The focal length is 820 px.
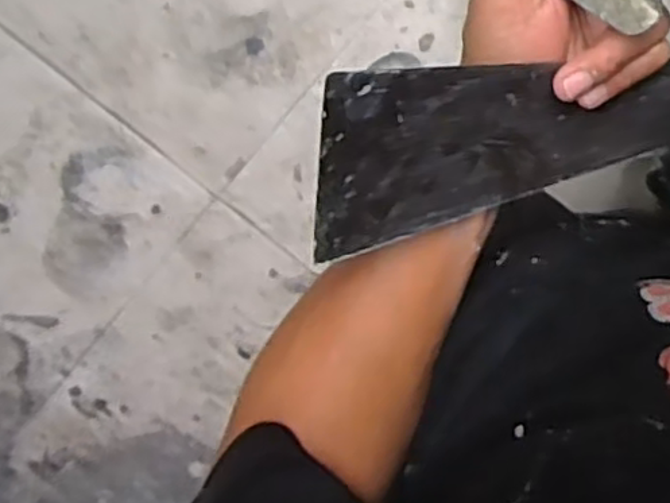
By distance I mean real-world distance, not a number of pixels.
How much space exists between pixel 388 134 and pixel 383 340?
112mm

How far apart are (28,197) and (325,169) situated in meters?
1.204

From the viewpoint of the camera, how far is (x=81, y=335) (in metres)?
1.463

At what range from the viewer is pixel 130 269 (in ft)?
4.697

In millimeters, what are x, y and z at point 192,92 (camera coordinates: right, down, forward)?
(-215, -255, 1352)

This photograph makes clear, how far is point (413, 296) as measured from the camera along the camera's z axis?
0.383m

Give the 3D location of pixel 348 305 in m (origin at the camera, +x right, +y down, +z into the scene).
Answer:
(0.009, 0.023, 0.390)

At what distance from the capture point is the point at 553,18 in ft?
1.043

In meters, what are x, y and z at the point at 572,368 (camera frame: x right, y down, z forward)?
(0.112, 0.055, 0.382)

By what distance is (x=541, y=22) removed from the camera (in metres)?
0.314

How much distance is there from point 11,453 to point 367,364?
1263 mm

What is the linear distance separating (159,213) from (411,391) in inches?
42.01

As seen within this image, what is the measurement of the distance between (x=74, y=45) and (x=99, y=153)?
17.3 centimetres

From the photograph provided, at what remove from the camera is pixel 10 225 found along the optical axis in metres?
1.414

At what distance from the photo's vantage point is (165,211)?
1.409 metres

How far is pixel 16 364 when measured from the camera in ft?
4.886

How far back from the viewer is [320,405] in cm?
38.7
